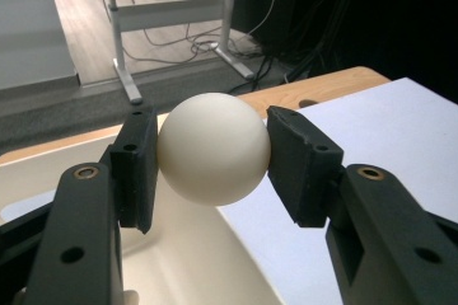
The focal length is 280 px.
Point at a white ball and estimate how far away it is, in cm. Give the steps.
Position in the image: (214, 137)
Edges: (214, 93), (214, 205)
Span in pixels = 205 − 93 = 112 px
Physical span ≈ 4.5 cm
Distance from the camera = focal length × physical span / span in pixels = 280 × 4.5 / 112 = 11.2 cm
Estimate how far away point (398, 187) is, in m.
0.072
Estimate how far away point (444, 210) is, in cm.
35.7
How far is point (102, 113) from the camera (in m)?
1.554
